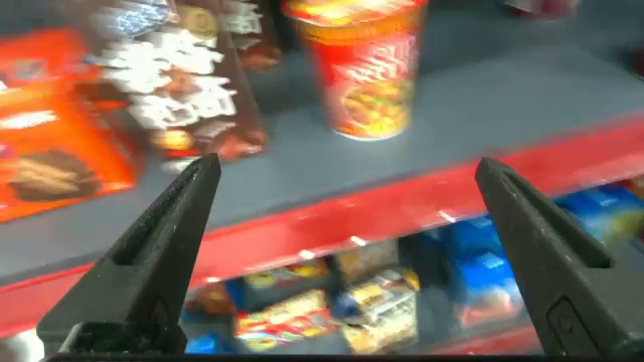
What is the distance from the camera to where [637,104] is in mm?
256

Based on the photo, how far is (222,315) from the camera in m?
0.63

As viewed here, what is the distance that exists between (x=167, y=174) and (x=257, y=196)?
0.10 m

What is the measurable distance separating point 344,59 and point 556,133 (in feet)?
0.57

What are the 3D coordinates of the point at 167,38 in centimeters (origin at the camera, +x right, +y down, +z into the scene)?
(-10.1, -9.4, 20.9)

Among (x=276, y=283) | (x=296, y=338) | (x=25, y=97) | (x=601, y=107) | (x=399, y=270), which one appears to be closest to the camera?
(x=25, y=97)

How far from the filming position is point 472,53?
35.6 cm

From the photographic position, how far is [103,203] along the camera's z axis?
0.29m

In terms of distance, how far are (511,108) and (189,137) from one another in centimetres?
27.2

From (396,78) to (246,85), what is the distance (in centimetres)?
11.1

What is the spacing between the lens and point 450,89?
0.32 m

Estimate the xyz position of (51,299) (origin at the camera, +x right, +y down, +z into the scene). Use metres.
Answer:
(-0.213, 0.091, 0.251)

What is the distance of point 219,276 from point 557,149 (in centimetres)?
27.4

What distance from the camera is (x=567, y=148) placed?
0.797 feet

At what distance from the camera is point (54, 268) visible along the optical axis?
0.820ft

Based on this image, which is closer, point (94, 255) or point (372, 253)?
point (94, 255)

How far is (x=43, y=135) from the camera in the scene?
242 millimetres

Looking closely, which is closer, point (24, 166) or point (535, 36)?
point (24, 166)

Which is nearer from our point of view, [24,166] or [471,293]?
[24,166]

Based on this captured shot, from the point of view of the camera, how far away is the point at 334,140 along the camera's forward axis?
0.29 meters

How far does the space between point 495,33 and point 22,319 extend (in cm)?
53.9

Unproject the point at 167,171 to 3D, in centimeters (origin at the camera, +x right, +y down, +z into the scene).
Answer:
(-14.4, -1.2, 30.1)

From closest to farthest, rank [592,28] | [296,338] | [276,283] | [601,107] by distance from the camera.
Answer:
[601,107], [592,28], [296,338], [276,283]
